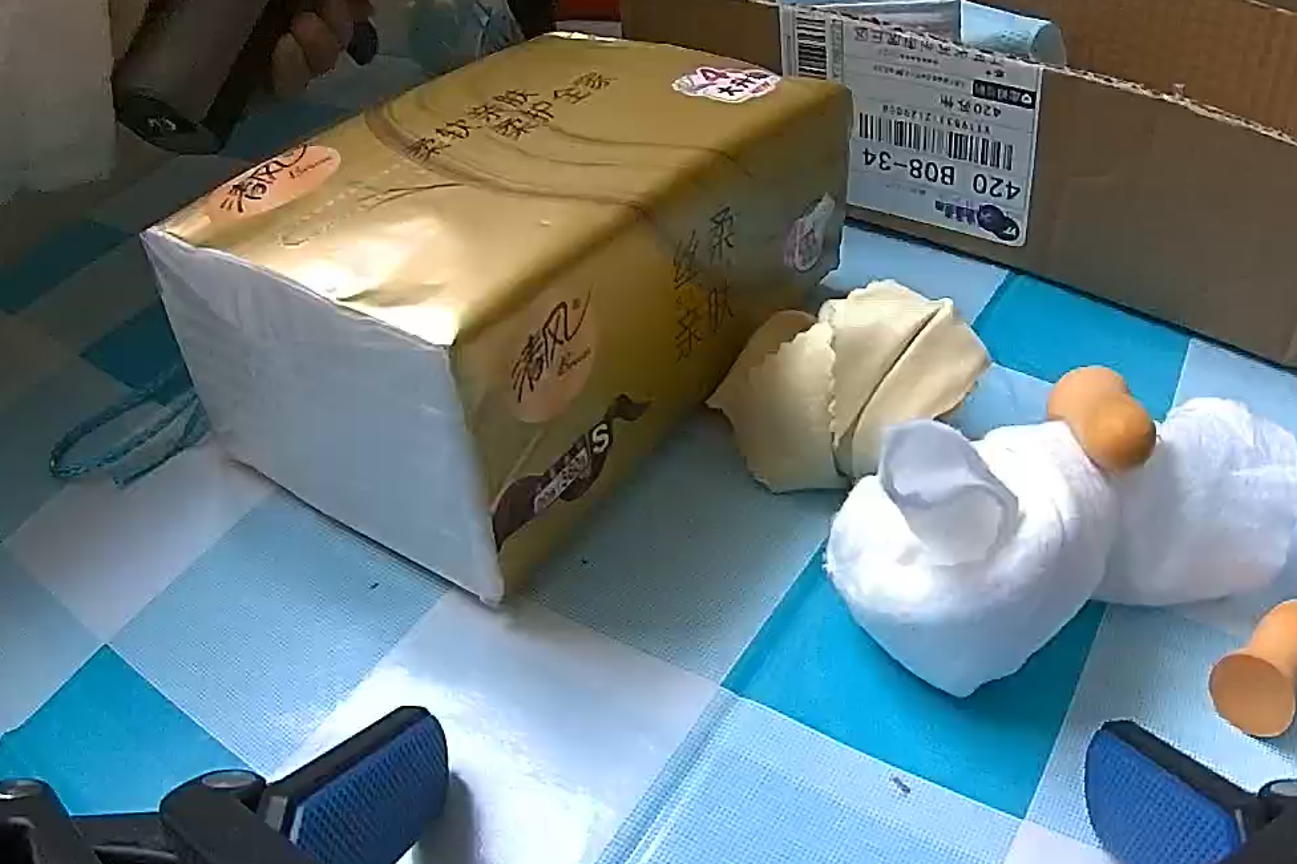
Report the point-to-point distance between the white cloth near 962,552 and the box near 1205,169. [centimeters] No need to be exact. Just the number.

14

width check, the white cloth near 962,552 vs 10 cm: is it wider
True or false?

False.

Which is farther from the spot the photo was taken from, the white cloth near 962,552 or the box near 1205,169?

box

